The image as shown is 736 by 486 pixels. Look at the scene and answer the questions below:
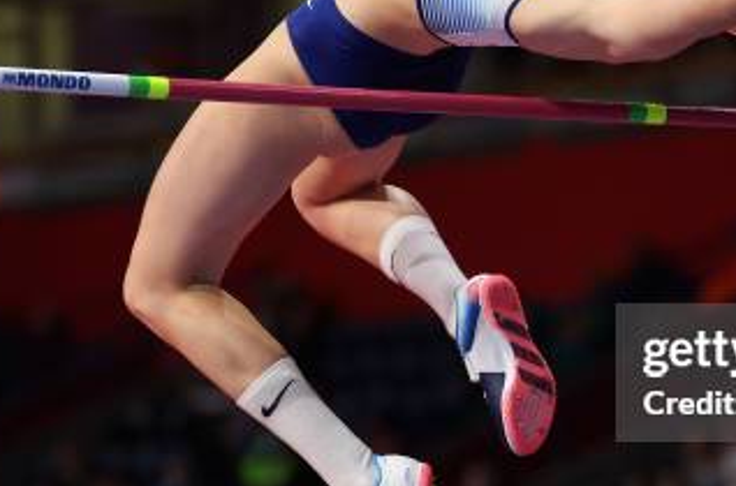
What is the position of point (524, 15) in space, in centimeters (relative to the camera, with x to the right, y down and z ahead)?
(31, -45, 977)

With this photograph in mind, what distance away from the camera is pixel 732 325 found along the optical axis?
1242cm

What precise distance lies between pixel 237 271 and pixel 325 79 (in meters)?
24.5

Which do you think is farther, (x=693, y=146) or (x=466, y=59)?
(x=693, y=146)

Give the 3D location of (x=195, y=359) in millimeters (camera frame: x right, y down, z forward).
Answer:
(-371, 252, 10751)

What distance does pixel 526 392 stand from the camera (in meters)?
10.7

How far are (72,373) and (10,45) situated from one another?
6.94 metres

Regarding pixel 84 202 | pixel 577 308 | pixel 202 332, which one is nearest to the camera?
pixel 202 332

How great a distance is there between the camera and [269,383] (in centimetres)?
1067

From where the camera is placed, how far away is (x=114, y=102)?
40241 mm

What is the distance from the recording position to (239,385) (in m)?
10.7

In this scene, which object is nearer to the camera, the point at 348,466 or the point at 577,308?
the point at 348,466

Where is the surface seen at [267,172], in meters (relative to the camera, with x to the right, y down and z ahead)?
(-0.21, -0.15, 10.61)

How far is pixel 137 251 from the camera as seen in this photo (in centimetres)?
1071

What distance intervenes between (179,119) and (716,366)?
2373cm

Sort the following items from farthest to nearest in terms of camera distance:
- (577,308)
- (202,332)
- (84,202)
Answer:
(84,202), (577,308), (202,332)

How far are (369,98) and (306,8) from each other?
804 millimetres

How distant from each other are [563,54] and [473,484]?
15.9m

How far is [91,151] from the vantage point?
39909 millimetres

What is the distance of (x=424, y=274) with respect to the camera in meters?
11.2

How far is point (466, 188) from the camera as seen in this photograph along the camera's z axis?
112 ft

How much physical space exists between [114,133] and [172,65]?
811mm

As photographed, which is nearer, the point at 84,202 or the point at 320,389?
the point at 320,389
